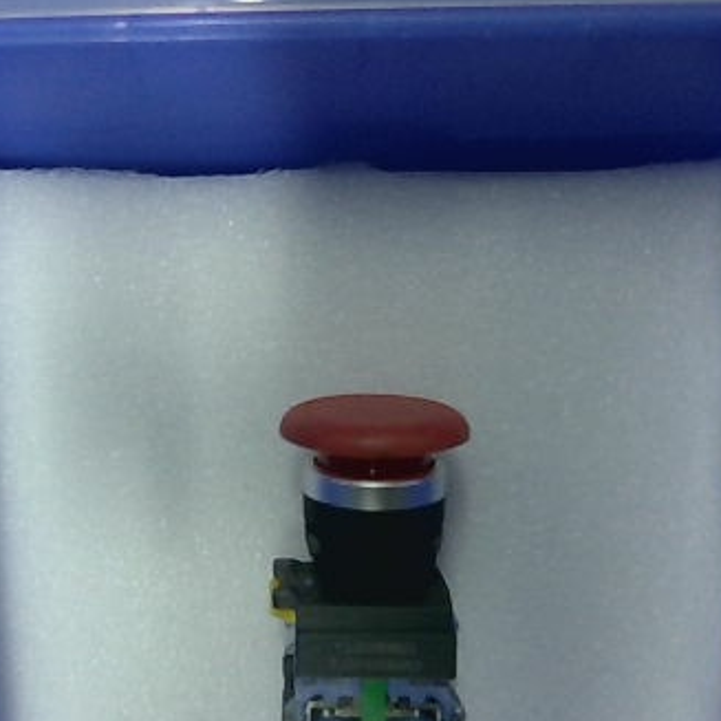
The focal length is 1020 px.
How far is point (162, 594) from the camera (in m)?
0.23
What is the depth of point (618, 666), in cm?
23.5
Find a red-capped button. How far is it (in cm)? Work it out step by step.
Pixel: (367, 437)
Endpoints: (285, 437), (466, 437)
Size in the image = 466 - 285 = 181 px
True size ≈ 3.5 cm
Depth = focal length * true size / size in the image = 1020 * 3.5 / 181 = 19.7 cm
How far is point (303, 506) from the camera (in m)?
0.23
